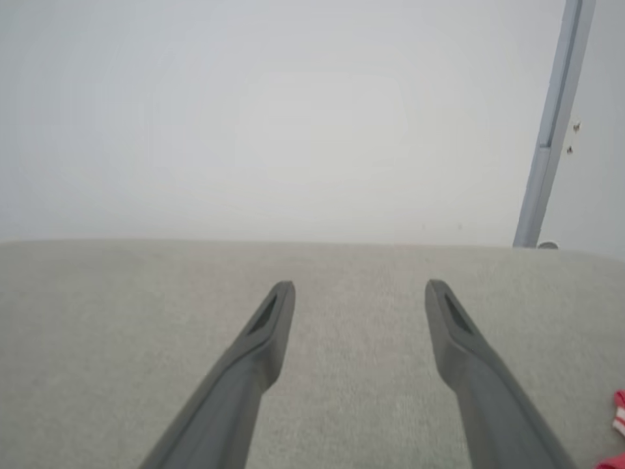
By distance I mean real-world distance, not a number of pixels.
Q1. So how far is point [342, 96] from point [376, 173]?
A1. About 5.5 inches

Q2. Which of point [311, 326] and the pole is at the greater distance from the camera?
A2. The pole

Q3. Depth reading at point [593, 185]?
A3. About 20.1 inches

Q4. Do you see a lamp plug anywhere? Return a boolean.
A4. False

